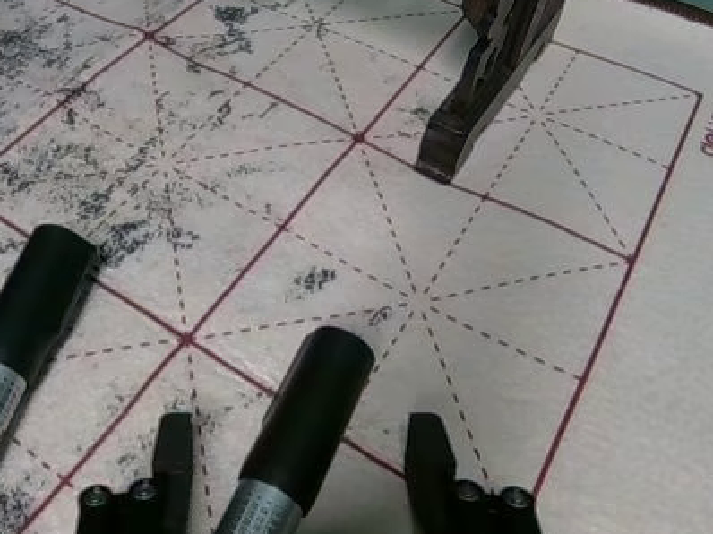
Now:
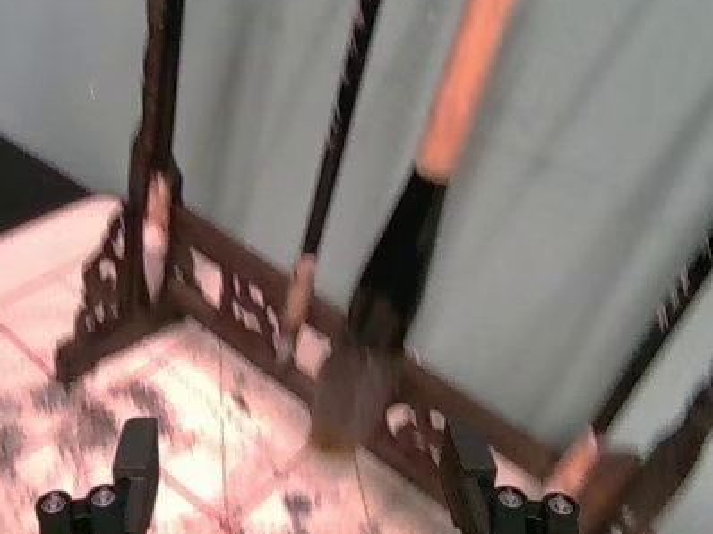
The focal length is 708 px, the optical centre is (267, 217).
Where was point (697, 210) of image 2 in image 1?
out of view
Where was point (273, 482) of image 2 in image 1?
[202, 2]
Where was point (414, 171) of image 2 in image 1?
out of view
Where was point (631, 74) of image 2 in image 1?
out of view
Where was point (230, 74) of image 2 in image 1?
out of view
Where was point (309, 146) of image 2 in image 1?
out of view
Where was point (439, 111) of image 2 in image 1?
out of view
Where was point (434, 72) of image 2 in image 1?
out of view
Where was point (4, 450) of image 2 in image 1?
out of view
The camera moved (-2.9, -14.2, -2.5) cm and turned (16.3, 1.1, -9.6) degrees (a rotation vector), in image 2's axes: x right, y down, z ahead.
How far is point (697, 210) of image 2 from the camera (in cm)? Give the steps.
Same point in image 1: out of view, so can't triangulate
Estimated depth ≈ 30.3 cm
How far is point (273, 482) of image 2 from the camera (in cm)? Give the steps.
Same point in image 1: (202, 2)
Lens distortion: small
With the camera's turn undone = (202, 2) rotated by (-16.3, -1.1, 9.6) degrees = (210, 200)
Parallax in y = 200 − 482 = -282 px
Pixels from centre = 200 − 217 = -17 px
Depth = (focal length × move down − pixels from centre × move ahead) / parallax = (708 × (-14.2) − (-17) × (-2.5)) / (-282) = (-10053.6 − 42.5) / (-282) = -10096.1 / (-282) = 35.8 cm
